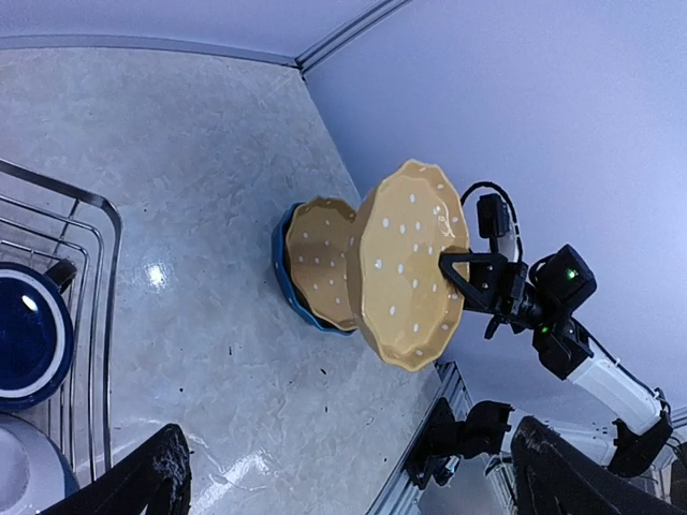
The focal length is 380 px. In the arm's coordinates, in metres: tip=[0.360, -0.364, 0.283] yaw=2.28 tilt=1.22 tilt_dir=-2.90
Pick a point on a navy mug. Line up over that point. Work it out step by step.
Navy mug: at (37, 329)
Spot straight below the gripper: (95, 433)
Error right in the image ≈ -0.074 m
Error up in the image ≈ 0.045 m
Image right, in the arm's axes = (cos(yaw), sin(yaw)) = (cos(2.28), sin(2.28)) = (-0.651, 0.759)
Image up, in the arm's axes = (-sin(yaw), cos(yaw)) = (-0.759, -0.651)
Move = error right * image right + error up * image up = -0.074 * (-0.651, 0.759) + 0.045 * (-0.759, -0.651) = (0.014, -0.085) m
Target = tip + move = (0.360, -0.364) + (0.014, -0.085) = (0.374, -0.449) m
Length of the move = sqrt(0.014^2 + (-0.085)^2) = 0.086 m
Lined up already (within 0.02 m)? 0.086 >= 0.02, so no
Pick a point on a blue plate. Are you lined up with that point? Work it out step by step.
Blue plate: at (292, 295)
Spot straight below the gripper: (95, 433)
Error right in the image ≈ 0.196 m
Error up in the image ≈ 0.193 m
Image right, in the arm's axes = (cos(yaw), sin(yaw)) = (cos(2.28), sin(2.28)) = (-0.651, 0.759)
Image up, in the arm's axes = (-sin(yaw), cos(yaw)) = (-0.759, -0.651)
Move = error right * image right + error up * image up = 0.196 * (-0.651, 0.759) + 0.193 * (-0.759, -0.651) = (-0.274, 0.023) m
Target = tip + move = (0.360, -0.364) + (-0.274, 0.023) = (0.086, -0.341) m
Length of the move = sqrt((-0.274)^2 + 0.023^2) = 0.275 m
Lined up (within 0.02 m)? 0.275 >= 0.02, so no
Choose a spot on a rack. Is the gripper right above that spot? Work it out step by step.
Rack: at (54, 220)
Spot straight below the gripper: (95, 433)
Error right in the image ≈ -0.087 m
Error up in the image ≈ 0.168 m
Image right, in the arm's axes = (cos(yaw), sin(yaw)) = (cos(2.28), sin(2.28)) = (-0.651, 0.759)
Image up, in the arm's axes = (-sin(yaw), cos(yaw)) = (-0.759, -0.651)
Move = error right * image right + error up * image up = -0.087 * (-0.651, 0.759) + 0.168 * (-0.759, -0.651) = (-0.071, -0.175) m
Target = tip + move = (0.360, -0.364) + (-0.071, -0.175) = (0.289, -0.539) m
Length of the move = sqrt((-0.071)^2 + (-0.175)^2) = 0.189 m
Lined up (within 0.02 m)? 0.189 >= 0.02, so no
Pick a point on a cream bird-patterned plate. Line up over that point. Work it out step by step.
Cream bird-patterned plate: at (406, 308)
Spot straight below the gripper: (95, 433)
Error right in the image ≈ 0.201 m
Error up in the image ≈ 0.133 m
Image right, in the arm's axes = (cos(yaw), sin(yaw)) = (cos(2.28), sin(2.28)) = (-0.651, 0.759)
Image up, in the arm's axes = (-sin(yaw), cos(yaw)) = (-0.759, -0.651)
Move = error right * image right + error up * image up = 0.201 * (-0.651, 0.759) + 0.133 * (-0.759, -0.651) = (-0.232, 0.066) m
Target = tip + move = (0.360, -0.364) + (-0.232, 0.066) = (0.128, -0.298) m
Length of the move = sqrt((-0.232)^2 + 0.066^2) = 0.241 m
Lined up already (within 0.02 m)? 0.241 >= 0.02, so no
